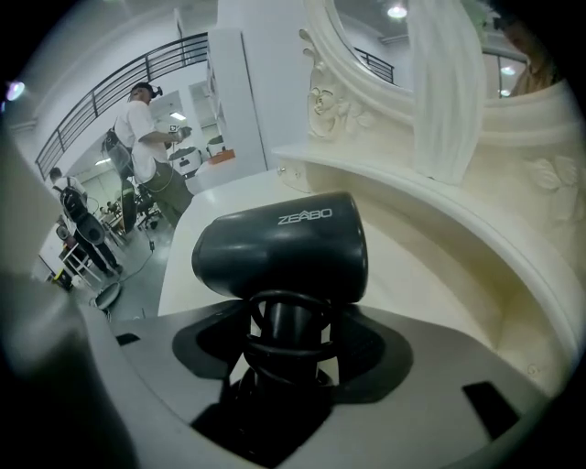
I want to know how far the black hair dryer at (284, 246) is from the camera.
8.6 cm
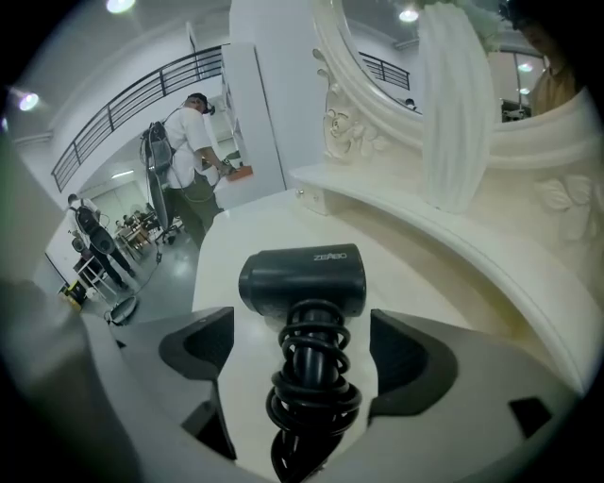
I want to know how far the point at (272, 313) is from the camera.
12.9 cm
